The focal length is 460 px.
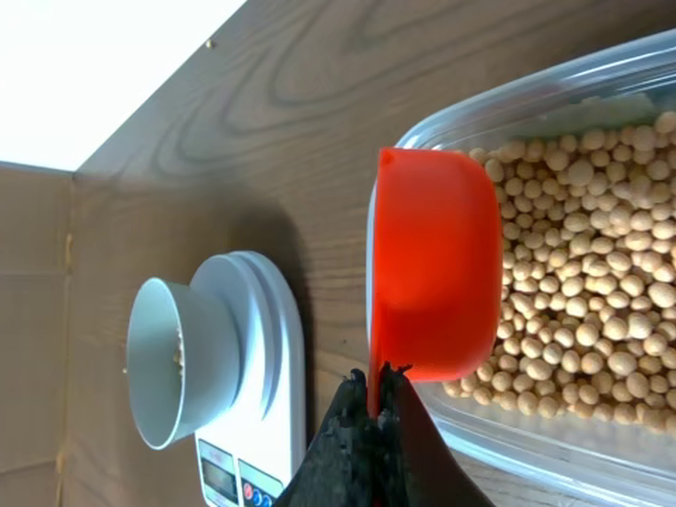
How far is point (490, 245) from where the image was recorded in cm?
11.1

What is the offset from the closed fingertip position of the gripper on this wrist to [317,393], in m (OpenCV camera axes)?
(-0.019, 0.064, 0.227)

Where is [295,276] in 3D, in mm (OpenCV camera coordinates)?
(-32, 18, 348)

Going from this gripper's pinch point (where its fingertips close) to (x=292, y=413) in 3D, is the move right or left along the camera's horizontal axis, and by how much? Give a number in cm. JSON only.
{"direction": "left", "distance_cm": 3.5}

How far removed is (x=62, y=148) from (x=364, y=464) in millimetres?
965

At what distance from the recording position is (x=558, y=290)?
0.500 feet

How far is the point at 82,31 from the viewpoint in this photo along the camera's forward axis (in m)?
0.490

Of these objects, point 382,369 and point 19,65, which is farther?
point 19,65

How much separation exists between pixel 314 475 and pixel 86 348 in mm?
916

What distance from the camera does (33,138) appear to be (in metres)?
0.811

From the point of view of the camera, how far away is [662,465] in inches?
4.47

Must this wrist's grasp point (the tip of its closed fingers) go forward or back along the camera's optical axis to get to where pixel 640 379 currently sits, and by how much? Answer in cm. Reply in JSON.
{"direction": "forward", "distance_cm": 3.8}

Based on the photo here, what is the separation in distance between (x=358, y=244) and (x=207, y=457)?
25.0 cm

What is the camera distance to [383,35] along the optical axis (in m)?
0.286

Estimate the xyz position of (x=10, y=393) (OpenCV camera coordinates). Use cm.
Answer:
(-63.6, 27.3, 91.9)

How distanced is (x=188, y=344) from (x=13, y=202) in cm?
87.0

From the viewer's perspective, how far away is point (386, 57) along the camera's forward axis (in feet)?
0.928

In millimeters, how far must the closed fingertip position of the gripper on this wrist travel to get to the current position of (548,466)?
70

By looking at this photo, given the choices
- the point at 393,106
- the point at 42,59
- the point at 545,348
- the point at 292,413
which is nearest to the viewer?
the point at 545,348

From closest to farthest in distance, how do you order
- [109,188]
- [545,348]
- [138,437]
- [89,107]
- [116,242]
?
1. [545,348]
2. [138,437]
3. [89,107]
4. [116,242]
5. [109,188]

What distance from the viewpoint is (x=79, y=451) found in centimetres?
85.7

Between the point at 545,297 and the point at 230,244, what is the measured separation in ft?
1.082

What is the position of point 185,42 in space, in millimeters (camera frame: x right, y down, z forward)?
(-167, -232, 508)

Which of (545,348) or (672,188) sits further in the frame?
(545,348)

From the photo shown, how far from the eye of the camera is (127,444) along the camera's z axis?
643 mm

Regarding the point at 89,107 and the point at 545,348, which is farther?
the point at 89,107

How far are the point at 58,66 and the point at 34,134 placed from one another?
11.43 inches
